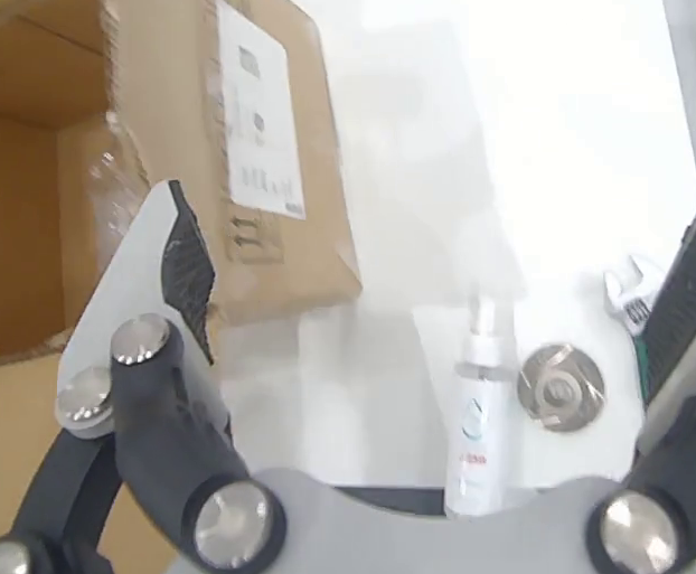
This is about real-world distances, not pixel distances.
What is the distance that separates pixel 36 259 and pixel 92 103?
148 millimetres

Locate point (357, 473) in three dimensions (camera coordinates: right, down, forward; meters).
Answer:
(0.007, 0.135, 0.434)

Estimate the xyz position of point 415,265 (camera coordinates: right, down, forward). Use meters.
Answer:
(0.047, -0.015, 0.408)

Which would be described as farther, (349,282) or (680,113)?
(349,282)

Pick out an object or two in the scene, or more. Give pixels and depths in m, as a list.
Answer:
- wrench (631, 298): 0.330 m
- round metal fitting (560, 387): 0.350 m
- small spray bottle (477, 411): 0.352 m

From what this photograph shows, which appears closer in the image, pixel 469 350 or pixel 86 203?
pixel 469 350

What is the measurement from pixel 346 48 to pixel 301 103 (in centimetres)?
8.7

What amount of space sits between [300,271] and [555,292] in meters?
0.17

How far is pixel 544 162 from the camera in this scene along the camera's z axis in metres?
0.36

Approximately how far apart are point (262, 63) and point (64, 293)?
12.90 inches

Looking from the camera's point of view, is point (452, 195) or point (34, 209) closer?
point (452, 195)

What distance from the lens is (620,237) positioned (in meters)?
0.34

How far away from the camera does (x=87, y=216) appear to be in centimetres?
54.8

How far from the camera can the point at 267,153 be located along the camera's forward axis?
1.096 ft

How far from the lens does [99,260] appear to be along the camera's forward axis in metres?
0.55

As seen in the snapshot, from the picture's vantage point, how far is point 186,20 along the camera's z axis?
270 mm

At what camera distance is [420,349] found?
1.341ft

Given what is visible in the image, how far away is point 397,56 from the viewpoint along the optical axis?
0.41 m
